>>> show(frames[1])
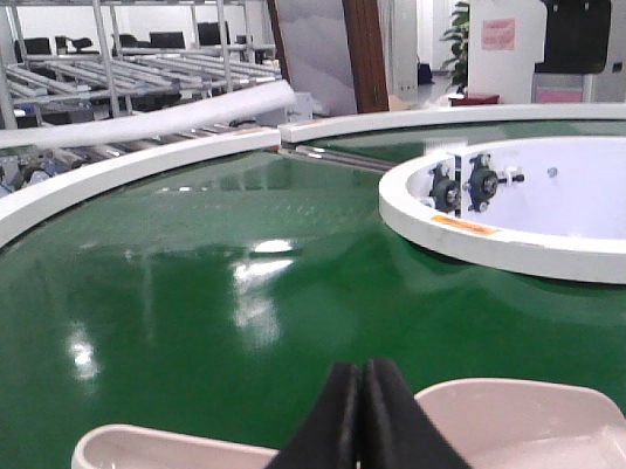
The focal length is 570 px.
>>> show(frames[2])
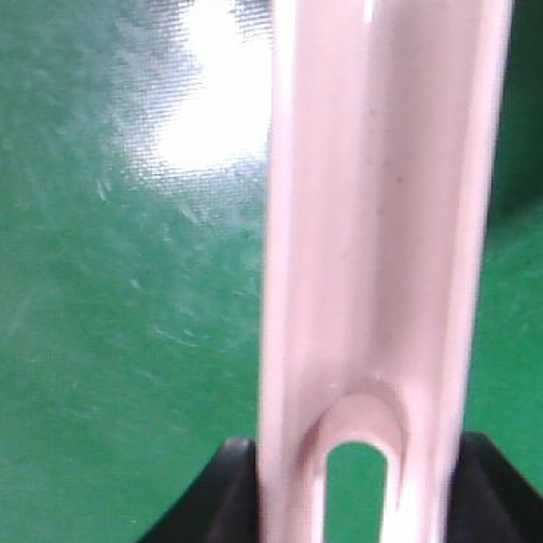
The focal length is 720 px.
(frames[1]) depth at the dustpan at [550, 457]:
344 mm
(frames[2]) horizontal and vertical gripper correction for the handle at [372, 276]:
right by 3 mm, then up by 33 mm
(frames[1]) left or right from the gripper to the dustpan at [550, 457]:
right
